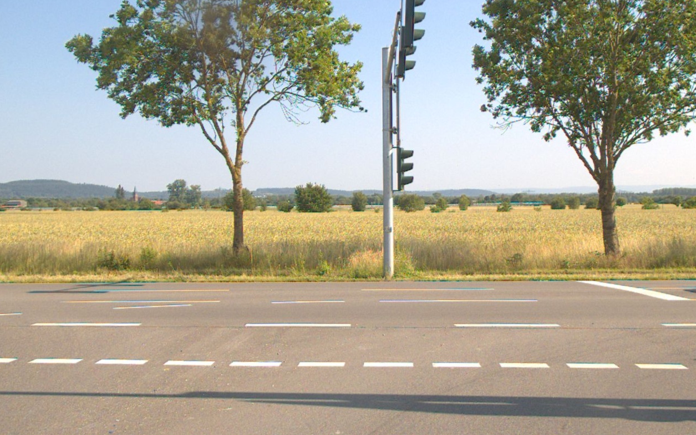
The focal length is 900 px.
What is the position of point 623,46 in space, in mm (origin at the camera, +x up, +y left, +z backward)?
(6687, -11322, -36357)

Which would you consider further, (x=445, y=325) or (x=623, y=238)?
(x=623, y=238)

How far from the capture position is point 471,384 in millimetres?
8068

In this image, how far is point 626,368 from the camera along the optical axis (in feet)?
29.0

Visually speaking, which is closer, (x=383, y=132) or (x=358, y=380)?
(x=358, y=380)

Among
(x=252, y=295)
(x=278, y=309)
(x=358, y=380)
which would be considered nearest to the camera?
(x=358, y=380)

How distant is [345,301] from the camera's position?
16.5m

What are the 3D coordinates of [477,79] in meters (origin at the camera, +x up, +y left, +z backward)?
(5.19, -5.09, -35.09)

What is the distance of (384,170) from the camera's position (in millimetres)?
25048

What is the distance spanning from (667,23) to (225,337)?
2894 cm

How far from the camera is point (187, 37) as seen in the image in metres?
30.1

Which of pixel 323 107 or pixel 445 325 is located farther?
pixel 323 107

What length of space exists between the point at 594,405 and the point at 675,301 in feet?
32.6

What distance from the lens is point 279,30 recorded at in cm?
3667

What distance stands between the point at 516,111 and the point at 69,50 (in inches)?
723

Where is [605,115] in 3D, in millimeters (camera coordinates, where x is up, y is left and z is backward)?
(3645, -9704, -33376)

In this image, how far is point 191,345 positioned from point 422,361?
2934mm

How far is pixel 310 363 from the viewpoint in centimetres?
934

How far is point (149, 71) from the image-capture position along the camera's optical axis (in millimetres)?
32532

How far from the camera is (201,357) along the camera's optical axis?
9698 mm

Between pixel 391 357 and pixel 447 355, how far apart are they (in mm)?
611

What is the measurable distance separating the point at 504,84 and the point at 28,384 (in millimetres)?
25877

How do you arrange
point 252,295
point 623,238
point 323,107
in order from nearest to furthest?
1. point 252,295
2. point 323,107
3. point 623,238
